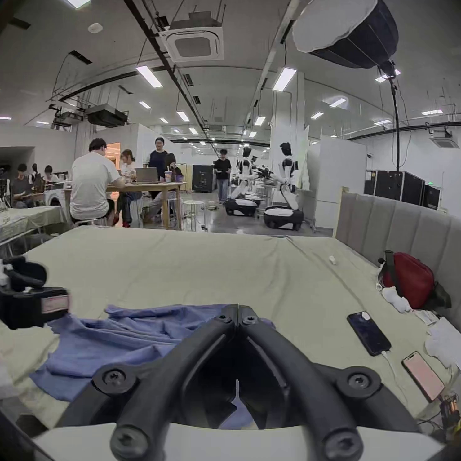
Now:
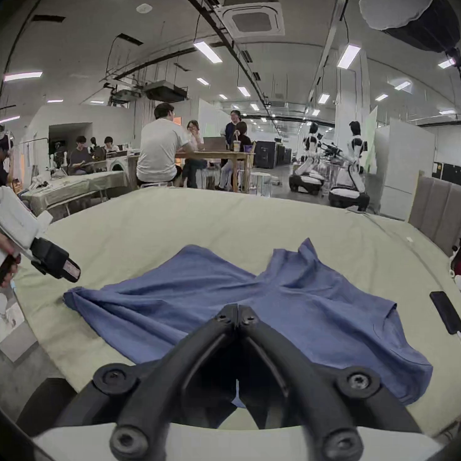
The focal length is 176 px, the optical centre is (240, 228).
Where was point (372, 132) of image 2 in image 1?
[304, 151]
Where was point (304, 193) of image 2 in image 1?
[240, 216]
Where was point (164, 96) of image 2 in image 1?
[105, 121]
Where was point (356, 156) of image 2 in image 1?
[287, 176]
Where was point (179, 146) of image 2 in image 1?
[109, 181]
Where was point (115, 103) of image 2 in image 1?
[58, 125]
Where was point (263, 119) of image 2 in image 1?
[202, 142]
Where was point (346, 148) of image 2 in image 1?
[278, 169]
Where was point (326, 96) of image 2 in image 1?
[262, 118]
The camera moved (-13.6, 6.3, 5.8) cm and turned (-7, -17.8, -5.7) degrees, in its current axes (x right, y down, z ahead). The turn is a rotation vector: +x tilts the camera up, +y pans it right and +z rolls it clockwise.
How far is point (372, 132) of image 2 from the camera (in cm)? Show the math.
Match in image 1: (304, 151)
Lens distortion: too large to triangulate
Estimated depth ≈ 249.2 cm
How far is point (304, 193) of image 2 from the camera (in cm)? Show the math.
Match in image 1: (240, 216)
Lens distortion: small
Without the rotation = (240, 216) rotated by (7, 17.8, 5.7) degrees = (299, 196)
Parallax in x = 299 − 304 = -5 px, too small to triangulate
Estimated depth ≈ 353.4 cm
